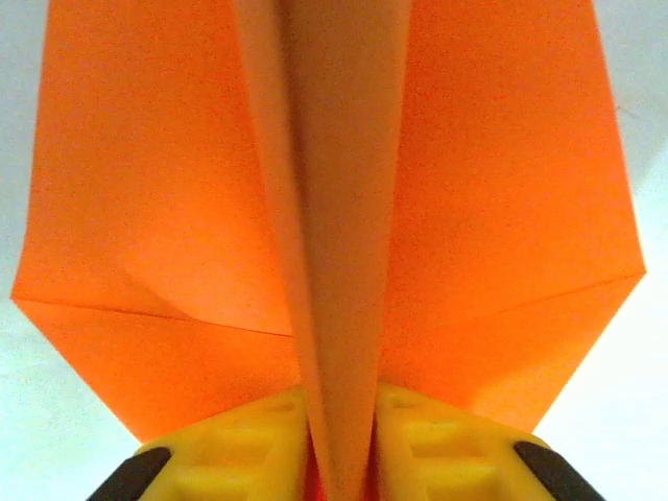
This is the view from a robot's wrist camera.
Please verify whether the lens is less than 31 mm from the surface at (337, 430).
no
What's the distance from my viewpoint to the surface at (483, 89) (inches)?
The surface at (483, 89) sits about 3.0 in away.
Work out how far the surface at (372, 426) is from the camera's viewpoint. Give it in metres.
It's about 0.076 m away.
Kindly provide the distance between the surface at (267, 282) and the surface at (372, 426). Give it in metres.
0.035 m or so.
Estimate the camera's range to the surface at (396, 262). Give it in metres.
Close to 0.085 m.
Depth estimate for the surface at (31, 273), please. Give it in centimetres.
About 8.2 cm from the camera.
